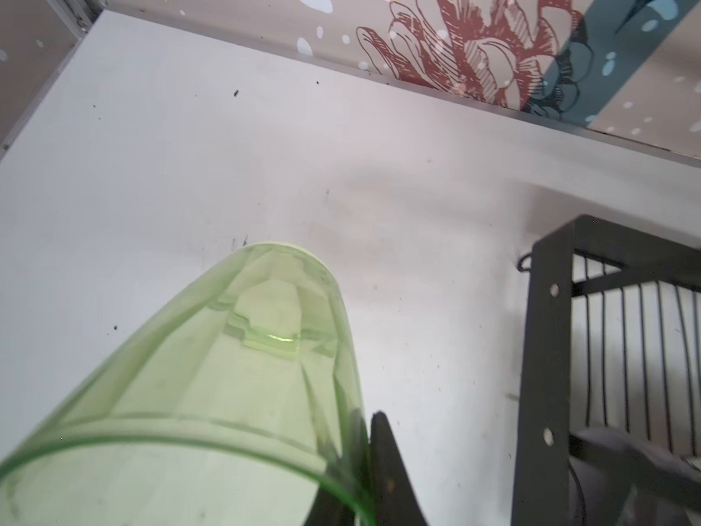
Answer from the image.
What's the camera depth reading for the spot at pixel (520,189)? Round it. Answer: 31cm
What's the camera depth reading for the spot at pixel (113,212)? Round it. Answer: 27cm
What's the camera depth reading for the counter seen at (171,158)? Round it. Answer: 29cm
What's the camera depth reading for the spot at pixel (686,478)? Round it. Answer: 12cm
What's the camera depth reading for the spot at pixel (532,48)? Round it. Answer: 31cm
What's the camera depth reading for the spot at pixel (497,361)? Round it. Answer: 26cm
